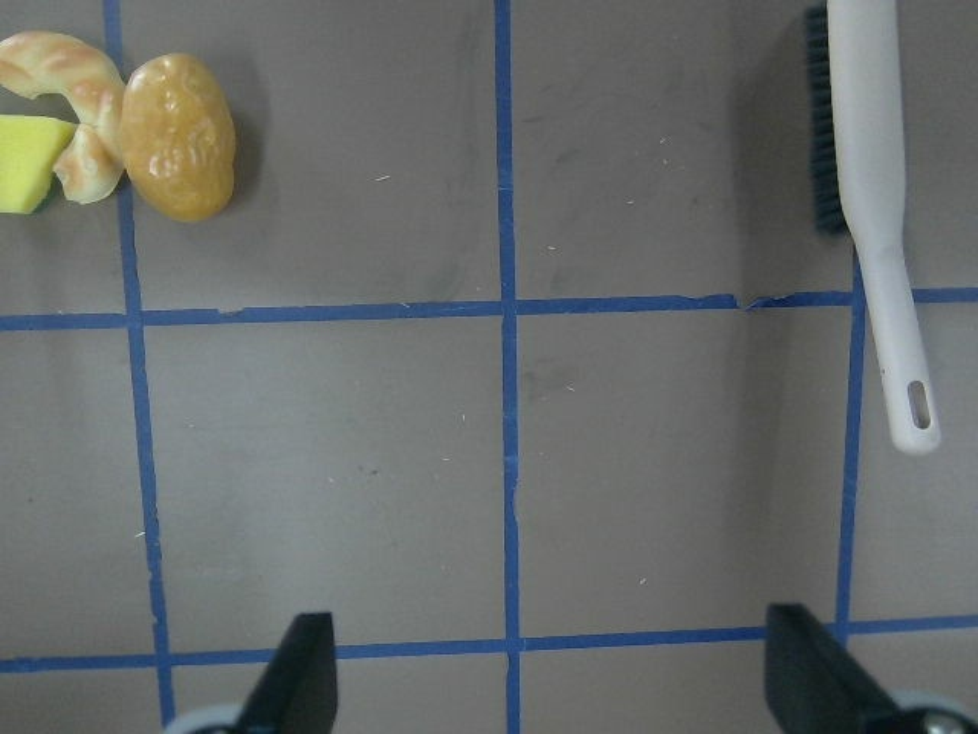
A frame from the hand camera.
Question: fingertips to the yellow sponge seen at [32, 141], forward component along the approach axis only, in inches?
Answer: 10.8 in

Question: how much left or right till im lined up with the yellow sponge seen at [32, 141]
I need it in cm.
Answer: left 28.7 cm

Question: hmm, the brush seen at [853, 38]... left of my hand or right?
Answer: right

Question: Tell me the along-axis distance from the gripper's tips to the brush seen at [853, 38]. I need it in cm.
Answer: 27.4 cm

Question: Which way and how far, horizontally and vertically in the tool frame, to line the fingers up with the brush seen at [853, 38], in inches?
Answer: right 7.7 in and up 8.7 in

